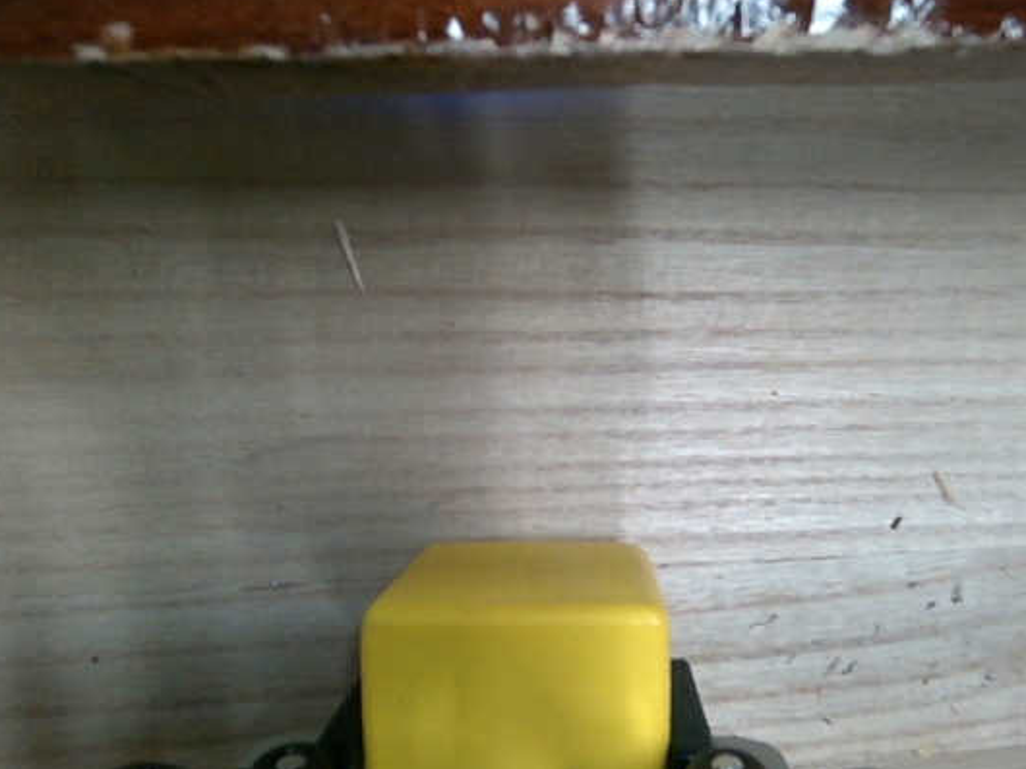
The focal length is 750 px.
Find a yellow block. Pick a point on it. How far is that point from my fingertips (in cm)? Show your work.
Where the fingertips would meet: pixel (534, 700), depth: about 16.4 cm
Yellow block: pixel (515, 657), depth: about 12.0 cm
Ahead = object depth - fingertip depth = 12.0 - 16.4 = -4.4 cm
Right of the fingertips: about 0.0 cm
Down from the fingertips: about -2.3 cm
Distance = sqrt(ahead^2 + right^2 + down^2) = sqrt((-4.4)^2 + 0.0^2 + (-2.3)^2) = 5.0 cm
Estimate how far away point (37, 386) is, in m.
0.160
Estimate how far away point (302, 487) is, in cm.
16.9
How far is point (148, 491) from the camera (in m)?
0.165
